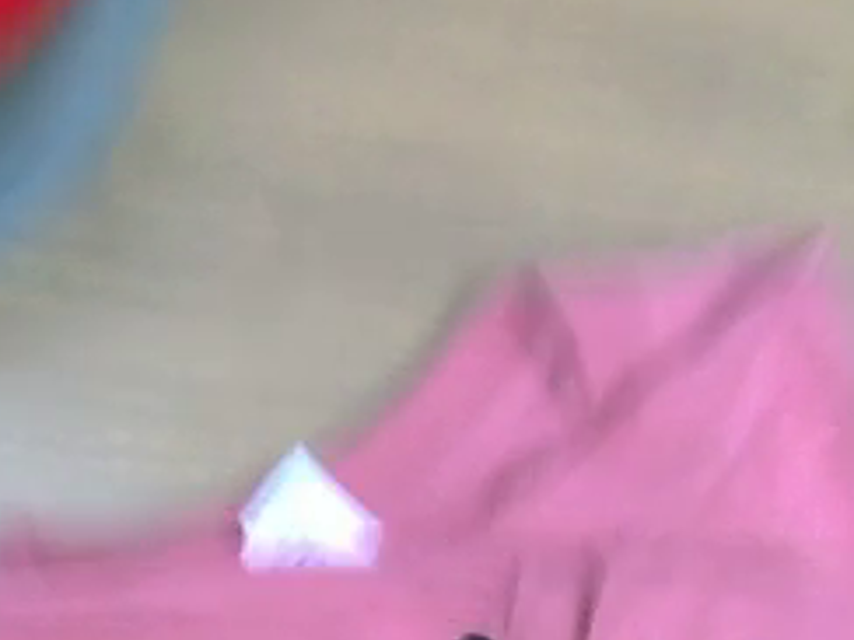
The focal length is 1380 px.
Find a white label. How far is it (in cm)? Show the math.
Location: (306, 519)
Opposite edges: (243, 508), (365, 508)
Size in pixels = 365 - 243 = 122 px
Actual size ≈ 3.4 cm
Depth = focal length × actual size / size in pixels = 1380 × 3.4 / 122 = 38.5 cm
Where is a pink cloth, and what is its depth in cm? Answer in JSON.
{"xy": [649, 480], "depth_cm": 39.1}
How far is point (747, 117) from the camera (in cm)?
41.4
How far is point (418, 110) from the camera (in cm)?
40.3
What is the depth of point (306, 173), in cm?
39.6
